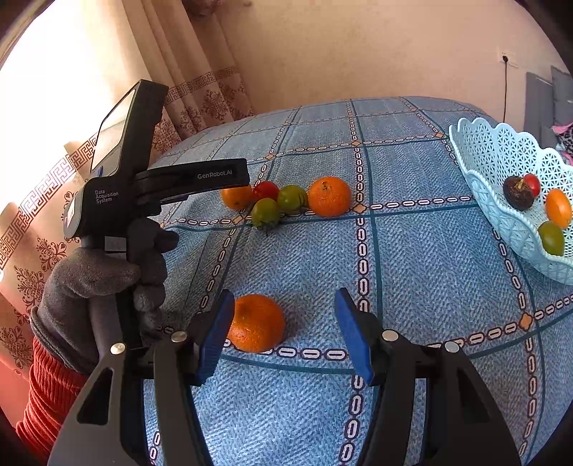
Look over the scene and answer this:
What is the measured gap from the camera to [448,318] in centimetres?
10.7

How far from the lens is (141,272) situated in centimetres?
13.4

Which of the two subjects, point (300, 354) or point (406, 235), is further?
point (406, 235)

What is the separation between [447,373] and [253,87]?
1298 mm

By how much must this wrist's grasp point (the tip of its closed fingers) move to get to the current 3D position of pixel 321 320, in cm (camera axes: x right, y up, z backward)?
(2.4, -1.9, -0.9)

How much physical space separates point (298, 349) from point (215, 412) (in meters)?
0.07

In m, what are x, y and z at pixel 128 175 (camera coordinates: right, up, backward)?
(-0.097, 0.038, -0.109)

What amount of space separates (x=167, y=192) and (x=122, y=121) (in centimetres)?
6.6

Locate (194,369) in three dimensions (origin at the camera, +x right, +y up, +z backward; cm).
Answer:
(-3.2, -4.8, -6.4)

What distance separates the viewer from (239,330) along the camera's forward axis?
121 mm

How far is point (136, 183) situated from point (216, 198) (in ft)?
0.54

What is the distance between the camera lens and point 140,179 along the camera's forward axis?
0.369ft

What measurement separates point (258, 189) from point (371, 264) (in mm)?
131

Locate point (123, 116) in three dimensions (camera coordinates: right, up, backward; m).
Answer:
(-0.113, 0.084, -0.107)

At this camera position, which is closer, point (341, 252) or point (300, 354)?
point (300, 354)

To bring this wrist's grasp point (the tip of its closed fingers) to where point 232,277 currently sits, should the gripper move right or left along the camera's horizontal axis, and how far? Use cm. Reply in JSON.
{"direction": "left", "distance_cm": 4.6}

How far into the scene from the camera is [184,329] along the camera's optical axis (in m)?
0.16

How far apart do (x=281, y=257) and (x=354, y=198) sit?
9.3 centimetres

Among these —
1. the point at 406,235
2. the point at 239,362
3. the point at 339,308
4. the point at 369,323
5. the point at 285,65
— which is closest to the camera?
the point at 369,323

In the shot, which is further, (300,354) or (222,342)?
(300,354)

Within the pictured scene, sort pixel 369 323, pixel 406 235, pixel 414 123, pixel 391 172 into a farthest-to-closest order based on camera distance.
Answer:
1. pixel 414 123
2. pixel 391 172
3. pixel 406 235
4. pixel 369 323

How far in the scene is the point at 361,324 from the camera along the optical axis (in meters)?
0.09

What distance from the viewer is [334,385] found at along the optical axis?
10.6 centimetres

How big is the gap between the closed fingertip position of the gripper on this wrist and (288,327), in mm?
28

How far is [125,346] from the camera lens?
63mm

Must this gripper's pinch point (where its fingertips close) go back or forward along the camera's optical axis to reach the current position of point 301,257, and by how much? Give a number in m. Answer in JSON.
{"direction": "forward", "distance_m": 0.050}

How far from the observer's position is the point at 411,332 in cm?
11.2
